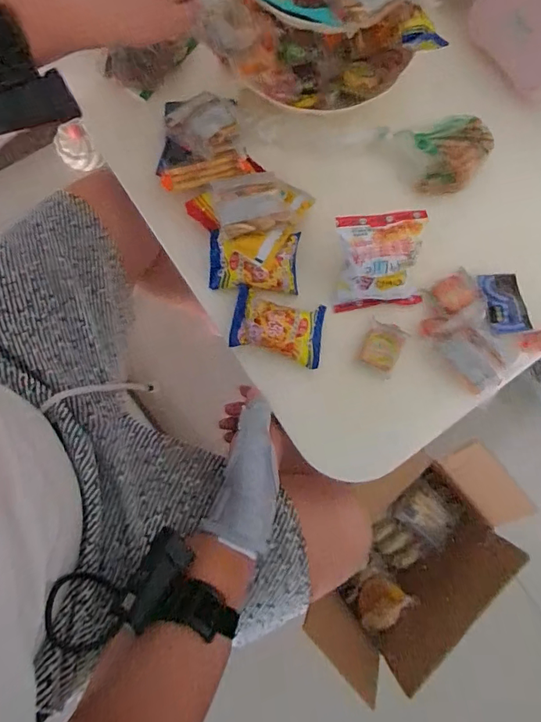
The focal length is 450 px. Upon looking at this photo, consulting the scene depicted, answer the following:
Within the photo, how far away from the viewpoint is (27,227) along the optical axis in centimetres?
54.3

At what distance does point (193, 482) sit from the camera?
0.54m

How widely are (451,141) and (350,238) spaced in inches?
7.24

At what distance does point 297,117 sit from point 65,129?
2.410ft

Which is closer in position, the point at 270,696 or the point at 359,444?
the point at 359,444

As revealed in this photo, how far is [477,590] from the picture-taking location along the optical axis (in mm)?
796

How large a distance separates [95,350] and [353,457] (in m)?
0.32

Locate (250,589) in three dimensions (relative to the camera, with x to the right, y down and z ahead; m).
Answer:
(-0.020, 0.230, 0.502)

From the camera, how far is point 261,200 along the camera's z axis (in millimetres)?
462

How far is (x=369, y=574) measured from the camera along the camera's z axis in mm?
892

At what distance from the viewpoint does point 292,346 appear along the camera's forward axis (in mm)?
493

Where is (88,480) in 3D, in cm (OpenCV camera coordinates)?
(-17.4, 11.1, 45.9)

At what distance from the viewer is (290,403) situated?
0.52 m

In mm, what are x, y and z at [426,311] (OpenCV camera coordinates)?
(179, -59, 508)

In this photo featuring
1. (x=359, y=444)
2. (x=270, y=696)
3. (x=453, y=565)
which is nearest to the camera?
(x=359, y=444)

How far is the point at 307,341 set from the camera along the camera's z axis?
0.50 m

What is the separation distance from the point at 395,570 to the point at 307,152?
0.74 metres

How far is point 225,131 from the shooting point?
1.645ft

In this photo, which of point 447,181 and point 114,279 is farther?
point 114,279

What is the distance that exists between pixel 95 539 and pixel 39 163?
96.0 centimetres

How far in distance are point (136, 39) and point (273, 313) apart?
295mm

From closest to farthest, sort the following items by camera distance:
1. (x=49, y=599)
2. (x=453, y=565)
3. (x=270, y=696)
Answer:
1. (x=49, y=599)
2. (x=270, y=696)
3. (x=453, y=565)

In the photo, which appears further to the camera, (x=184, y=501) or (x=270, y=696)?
(x=270, y=696)
